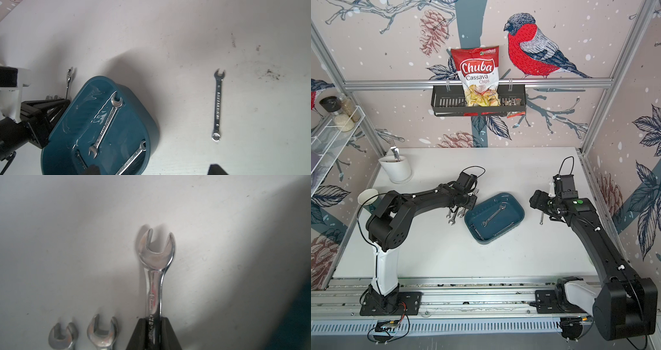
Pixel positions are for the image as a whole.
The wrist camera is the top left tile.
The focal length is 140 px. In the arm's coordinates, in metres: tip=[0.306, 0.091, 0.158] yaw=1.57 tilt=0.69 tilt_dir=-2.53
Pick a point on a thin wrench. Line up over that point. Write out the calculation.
Thin wrench: at (81, 159)
Going straight down, the gripper lands at: (192, 131)
Offset right in the picture ~ -0.249 m
Offset up in the picture ~ -0.079 m
Picture right, in the arm's axes = (cos(yaw), sin(yaw)) = (cos(1.57), sin(1.57)) = (0.001, 1.000)
Picture up, in the arm's axes = (-sin(yaw), cos(yaw)) = (-1.000, 0.001)
Move = offset right * picture right + offset up * picture up = -0.249 * (0.001, 1.000) + (-0.079) * (-1.000, 0.001) = (0.079, -0.249) m
Target = tip + move = (0.306, 0.091) + (0.079, -0.249) = (0.385, -0.158) m
Length of the move = sqrt(0.079**2 + (-0.249)**2) = 0.261 m
Already lined up (within 0.02 m)? 0.261 >= 0.02, so no
